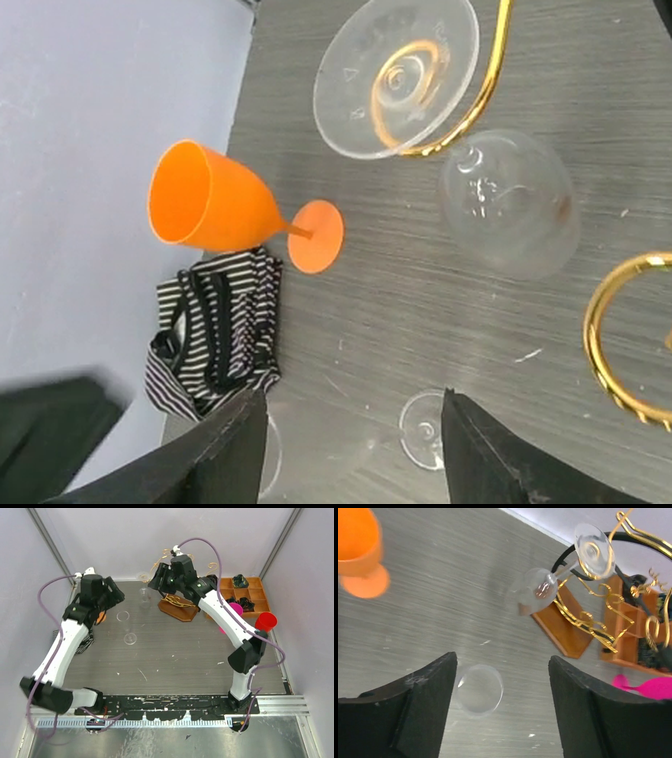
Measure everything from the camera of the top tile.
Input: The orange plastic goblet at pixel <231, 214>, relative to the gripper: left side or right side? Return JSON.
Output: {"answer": "left"}
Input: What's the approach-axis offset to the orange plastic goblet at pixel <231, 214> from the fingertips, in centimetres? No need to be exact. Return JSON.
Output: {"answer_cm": 28}
